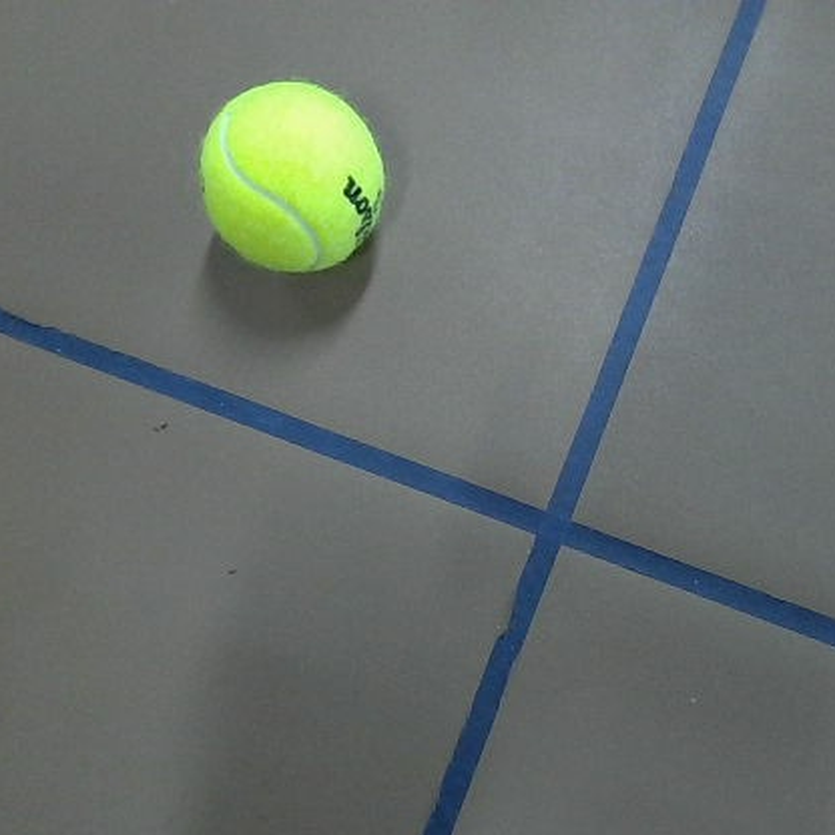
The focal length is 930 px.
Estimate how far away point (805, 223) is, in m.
0.383
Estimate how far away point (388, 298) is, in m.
0.374
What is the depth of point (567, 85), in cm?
39.2
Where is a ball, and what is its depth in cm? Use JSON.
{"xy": [292, 161], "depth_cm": 31.8}
